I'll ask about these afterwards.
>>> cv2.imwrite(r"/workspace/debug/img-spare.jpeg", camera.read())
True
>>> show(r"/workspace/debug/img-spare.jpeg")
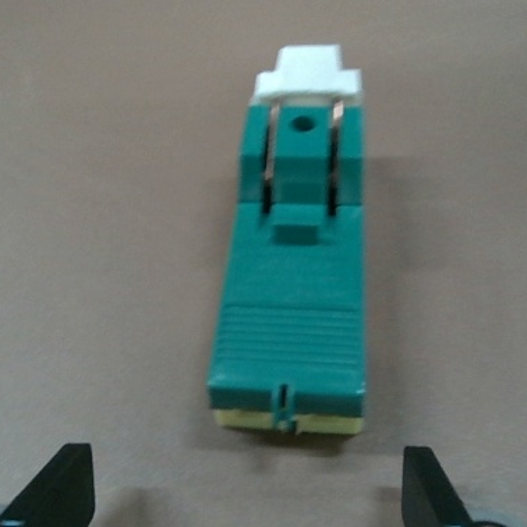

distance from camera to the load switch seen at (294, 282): 164 millimetres
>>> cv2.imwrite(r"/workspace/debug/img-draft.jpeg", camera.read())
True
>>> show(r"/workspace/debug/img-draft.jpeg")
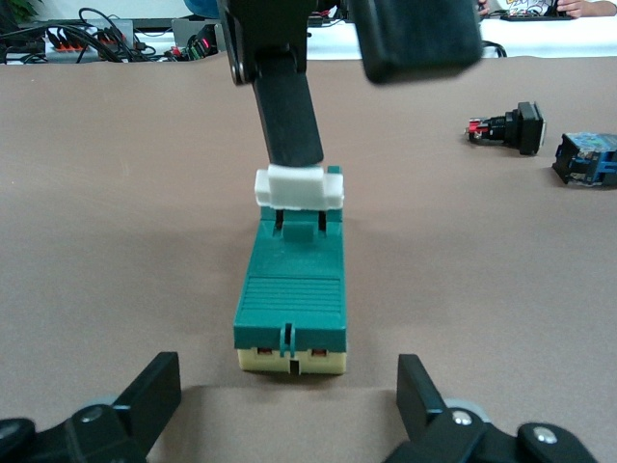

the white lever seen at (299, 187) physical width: 20 millimetres
